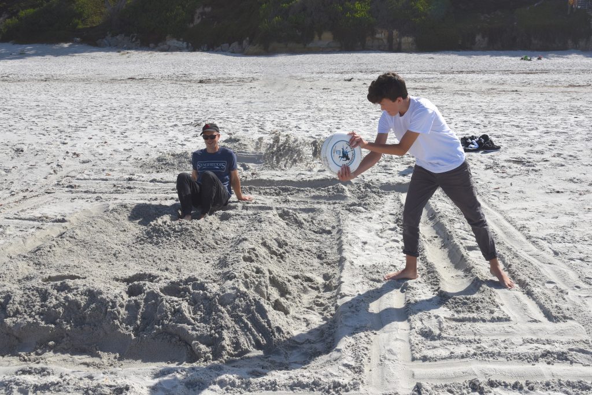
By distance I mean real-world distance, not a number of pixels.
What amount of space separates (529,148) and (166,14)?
23655mm

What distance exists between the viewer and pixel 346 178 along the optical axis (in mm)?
4473

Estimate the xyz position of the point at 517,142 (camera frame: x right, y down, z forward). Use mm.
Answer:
(3529, -874, 8781)

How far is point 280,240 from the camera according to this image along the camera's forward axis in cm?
540

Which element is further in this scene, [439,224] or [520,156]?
[520,156]

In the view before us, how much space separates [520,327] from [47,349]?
333cm

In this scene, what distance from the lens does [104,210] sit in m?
6.27

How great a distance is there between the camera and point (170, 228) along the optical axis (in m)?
5.44

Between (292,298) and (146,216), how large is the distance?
226 centimetres

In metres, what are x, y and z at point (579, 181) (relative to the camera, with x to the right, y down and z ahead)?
(3.58, -0.20, 6.97)

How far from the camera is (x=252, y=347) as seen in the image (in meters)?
3.88

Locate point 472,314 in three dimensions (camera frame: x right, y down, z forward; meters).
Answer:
(1.29, 0.86, 4.04)

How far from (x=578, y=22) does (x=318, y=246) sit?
2100cm

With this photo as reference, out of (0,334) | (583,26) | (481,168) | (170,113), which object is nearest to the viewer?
(0,334)

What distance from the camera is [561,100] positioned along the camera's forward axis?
12.0 metres

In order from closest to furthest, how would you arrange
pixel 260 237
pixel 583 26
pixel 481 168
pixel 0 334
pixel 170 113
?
pixel 0 334 < pixel 260 237 < pixel 481 168 < pixel 170 113 < pixel 583 26

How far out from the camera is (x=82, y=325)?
13.1 feet

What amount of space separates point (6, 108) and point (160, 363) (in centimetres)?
1064

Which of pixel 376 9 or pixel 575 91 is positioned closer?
pixel 575 91

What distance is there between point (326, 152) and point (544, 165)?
445cm

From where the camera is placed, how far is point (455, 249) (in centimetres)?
518

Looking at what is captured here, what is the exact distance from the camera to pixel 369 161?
14.6 ft
